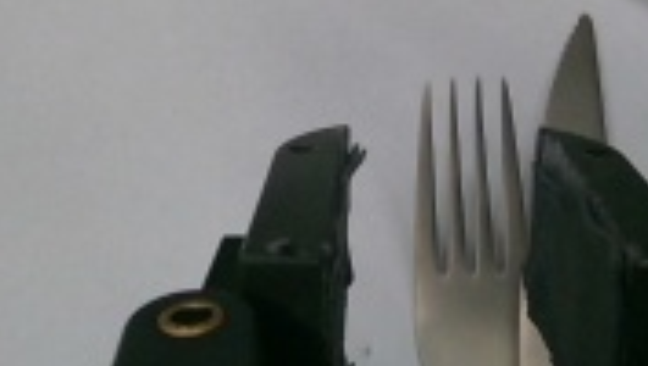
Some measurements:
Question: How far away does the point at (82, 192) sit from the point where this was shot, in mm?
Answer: Approximately 195 mm

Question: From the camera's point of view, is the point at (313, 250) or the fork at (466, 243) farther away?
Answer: The fork at (466, 243)

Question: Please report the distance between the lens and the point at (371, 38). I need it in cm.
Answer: Approximately 19.9 cm

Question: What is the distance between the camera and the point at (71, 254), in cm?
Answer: Approximately 18.8 cm

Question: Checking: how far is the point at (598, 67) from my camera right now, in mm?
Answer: Approximately 182 mm

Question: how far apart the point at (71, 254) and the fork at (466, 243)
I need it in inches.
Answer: Approximately 3.6 in

